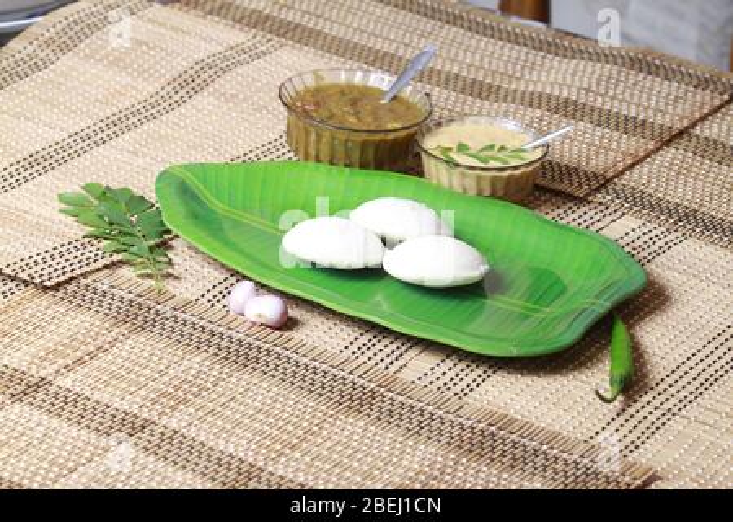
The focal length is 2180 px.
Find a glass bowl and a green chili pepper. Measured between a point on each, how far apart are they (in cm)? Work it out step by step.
Glass bowl: at (342, 136), depth ~ 147.4 cm
Green chili pepper: at (619, 361), depth ~ 127.4 cm
Gap in the image plane ~ 21.7 cm
Depth gap = 147.4 - 127.4 = 20.0 cm
Straight-line distance = sqrt(gap in the image plane**2 + depth gap**2) = sqrt(21.7**2 + 20.0**2) = 29.5 cm
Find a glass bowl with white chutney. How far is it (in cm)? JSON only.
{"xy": [481, 155], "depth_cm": 147.0}
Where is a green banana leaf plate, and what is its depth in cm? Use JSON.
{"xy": [465, 318], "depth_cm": 131.2}
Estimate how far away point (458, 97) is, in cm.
163.5
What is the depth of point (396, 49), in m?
1.711
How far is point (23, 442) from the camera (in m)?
1.206
